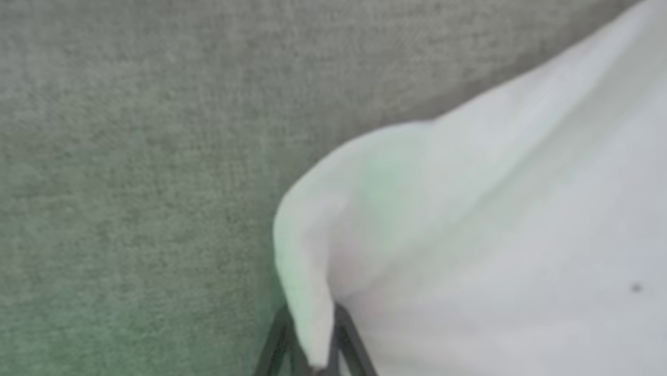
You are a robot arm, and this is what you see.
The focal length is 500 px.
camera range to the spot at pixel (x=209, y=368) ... 107 millimetres.
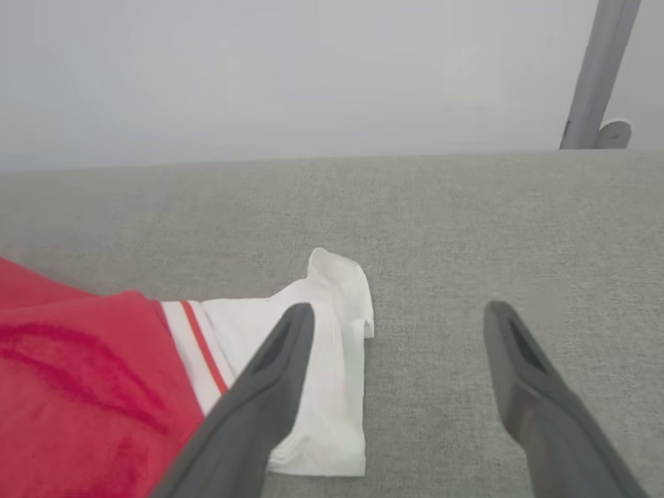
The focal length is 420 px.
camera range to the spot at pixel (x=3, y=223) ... 349 millimetres.
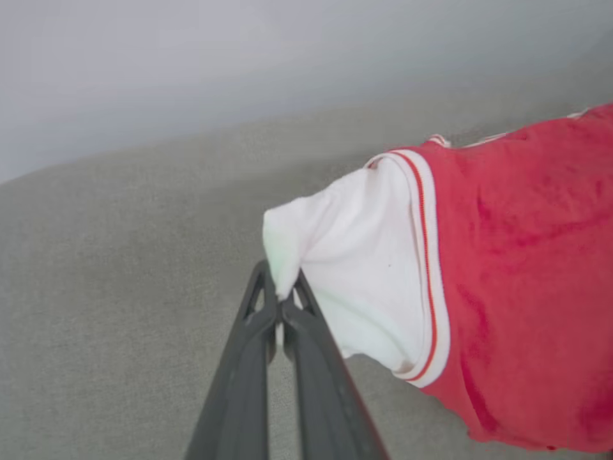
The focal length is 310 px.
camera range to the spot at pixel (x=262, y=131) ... 361 millimetres.
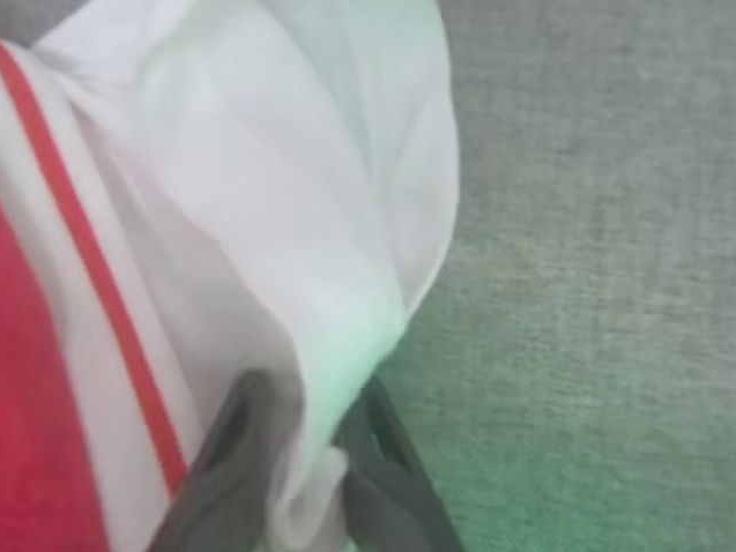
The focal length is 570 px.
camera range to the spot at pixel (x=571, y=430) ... 116 millimetres.
